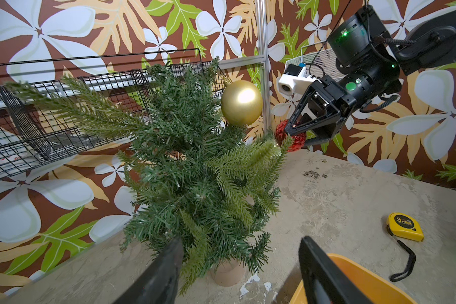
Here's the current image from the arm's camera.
<question>If the camera wanted to lean toward the red ornament at 299,138, which way would it lean, right or left?</question>
<answer>right</answer>
<question>Which side edge of the image, right or left, would the red ornament at 299,138 reach first if pushed sideways along the shortest route out?</question>
<answer>right</answer>
